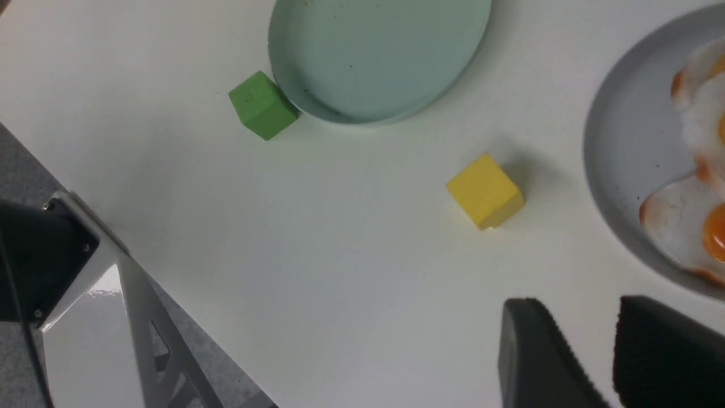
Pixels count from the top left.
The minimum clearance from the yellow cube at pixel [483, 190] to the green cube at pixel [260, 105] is 15.4 centimetres.
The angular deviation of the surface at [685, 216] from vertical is 87 deg.
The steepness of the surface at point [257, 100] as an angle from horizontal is 1 deg.
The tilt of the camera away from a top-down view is 27 deg.
